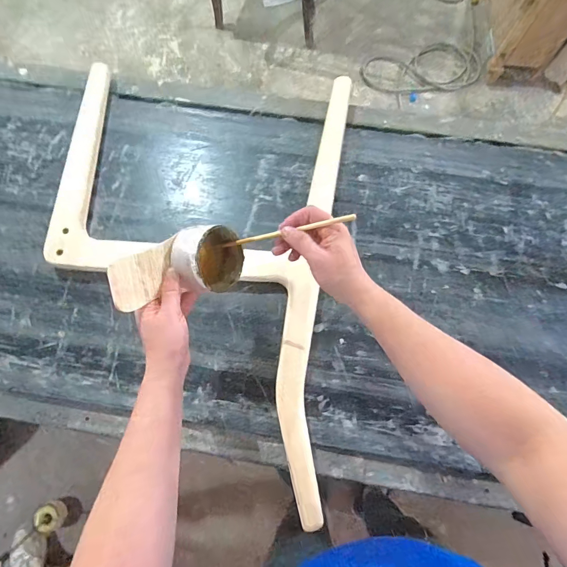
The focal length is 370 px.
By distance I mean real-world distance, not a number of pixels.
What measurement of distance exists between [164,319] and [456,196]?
56.1cm

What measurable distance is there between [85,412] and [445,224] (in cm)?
68.8

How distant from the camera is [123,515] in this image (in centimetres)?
31.6

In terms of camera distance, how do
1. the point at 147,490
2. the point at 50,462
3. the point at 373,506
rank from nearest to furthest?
the point at 147,490, the point at 373,506, the point at 50,462

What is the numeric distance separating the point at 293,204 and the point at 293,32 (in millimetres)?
1538

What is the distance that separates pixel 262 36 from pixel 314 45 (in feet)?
0.91

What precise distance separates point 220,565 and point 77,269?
3.348ft

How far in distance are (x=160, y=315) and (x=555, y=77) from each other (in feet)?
6.20

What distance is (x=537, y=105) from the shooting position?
5.123ft

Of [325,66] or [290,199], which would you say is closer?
[290,199]

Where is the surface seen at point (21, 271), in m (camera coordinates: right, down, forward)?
(-0.469, -0.022, 0.662)

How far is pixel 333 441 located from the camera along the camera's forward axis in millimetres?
572

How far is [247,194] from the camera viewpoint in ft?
2.28

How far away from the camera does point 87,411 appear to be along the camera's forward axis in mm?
591

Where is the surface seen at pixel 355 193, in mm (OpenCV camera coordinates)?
(133, -168, 686)

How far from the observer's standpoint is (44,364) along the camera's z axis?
2.000ft

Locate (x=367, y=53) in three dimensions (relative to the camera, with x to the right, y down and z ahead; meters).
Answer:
(0.375, -1.034, 1.661)

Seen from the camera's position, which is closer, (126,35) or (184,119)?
(184,119)

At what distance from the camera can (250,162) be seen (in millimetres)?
713

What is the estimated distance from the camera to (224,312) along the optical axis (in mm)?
635

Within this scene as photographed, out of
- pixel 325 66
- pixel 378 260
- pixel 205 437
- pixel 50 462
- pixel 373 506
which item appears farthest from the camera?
pixel 325 66

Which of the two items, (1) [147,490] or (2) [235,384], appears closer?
(1) [147,490]

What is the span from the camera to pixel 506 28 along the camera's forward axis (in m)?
1.43
